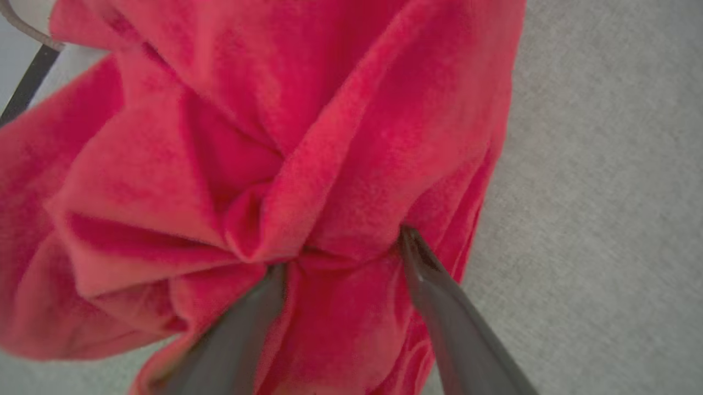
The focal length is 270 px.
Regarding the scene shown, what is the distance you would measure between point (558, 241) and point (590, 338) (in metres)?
0.046

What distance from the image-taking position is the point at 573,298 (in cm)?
11.1

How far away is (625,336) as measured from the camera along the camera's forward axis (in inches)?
4.42

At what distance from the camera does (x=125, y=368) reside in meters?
0.113

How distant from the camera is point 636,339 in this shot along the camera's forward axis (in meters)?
0.112

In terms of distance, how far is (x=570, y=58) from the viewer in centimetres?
11.2

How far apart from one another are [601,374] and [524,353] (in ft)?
0.129

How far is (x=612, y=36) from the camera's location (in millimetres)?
113

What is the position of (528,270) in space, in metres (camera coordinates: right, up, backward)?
(0.074, -0.025, -0.110)

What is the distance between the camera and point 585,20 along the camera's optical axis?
113mm

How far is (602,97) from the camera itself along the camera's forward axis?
112 millimetres

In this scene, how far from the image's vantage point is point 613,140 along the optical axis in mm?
112

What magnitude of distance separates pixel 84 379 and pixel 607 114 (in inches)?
10.33

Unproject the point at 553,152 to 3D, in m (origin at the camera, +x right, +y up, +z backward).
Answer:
(0.085, 0.024, -0.111)

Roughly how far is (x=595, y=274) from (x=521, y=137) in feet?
0.221

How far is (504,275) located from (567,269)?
1.11 inches

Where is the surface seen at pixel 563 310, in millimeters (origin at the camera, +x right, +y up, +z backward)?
(90, -43, -111)

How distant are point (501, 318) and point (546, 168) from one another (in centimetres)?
6.6
